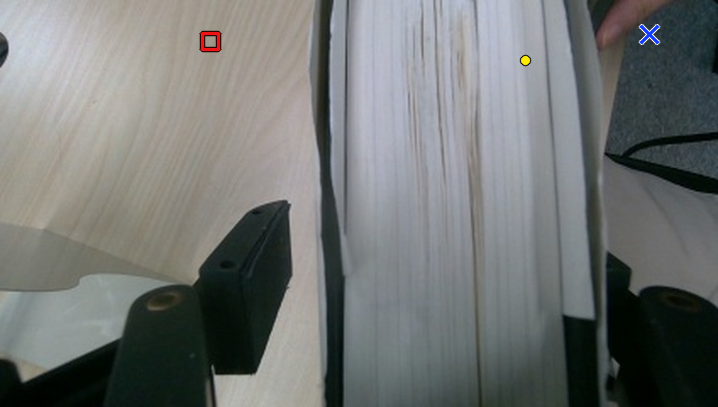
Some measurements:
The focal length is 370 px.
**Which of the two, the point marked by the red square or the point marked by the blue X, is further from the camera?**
It would be the point marked by the blue X.

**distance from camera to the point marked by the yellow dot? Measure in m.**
I'd say 0.084 metres.

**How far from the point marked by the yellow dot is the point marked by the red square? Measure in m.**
~0.300 metres

